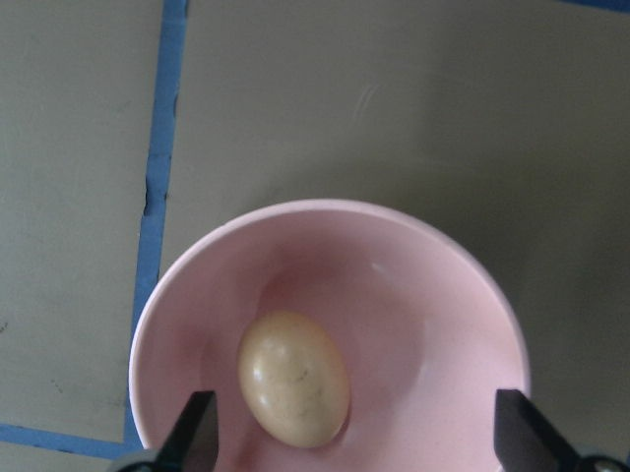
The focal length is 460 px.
Need depth of pixel column 360, row 427 from the camera. Answer in a sentence.
Answer:
Pixel column 360, row 427 lies at roughly 20.3 centimeters from the camera.
Estimate the distance from the camera to pixel column 546, row 174. Tell me briefly.
Answer:
Pixel column 546, row 174 sits 19.0 centimeters from the camera.
How far back from the lens is pixel column 563, row 199? Answer in a sentence.
Answer:
From the viewpoint of this photo, pixel column 563, row 199 is 19.2 centimeters away.
What's the depth of pixel column 78, row 18 in this frame? Answer in a sentence.
Answer:
The estimated depth of pixel column 78, row 18 from the camera is 18.6 centimeters.
Pixel column 563, row 199 and pixel column 268, row 36: distance? Answer in a sentence.
Answer:
Going straight from pixel column 563, row 199 to pixel column 268, row 36 covers 14.0 centimeters.
Give the 3D distance separating pixel column 360, row 427 and pixel column 99, row 226. Answer in a sentence.
Answer:
The direct distance between pixel column 360, row 427 and pixel column 99, row 226 works out to 14.7 centimeters.
Camera distance of pixel column 268, row 36? Answer in a sentence.
Answer:
Along the camera's viewing axis, pixel column 268, row 36 is 18.4 centimeters out.
What's the as-the-crow-flies distance from pixel column 534, row 374 to pixel column 78, row 18? Answer in a sentence.
Answer:
Between pixel column 534, row 374 and pixel column 78, row 18, the distance is 25.1 centimeters.
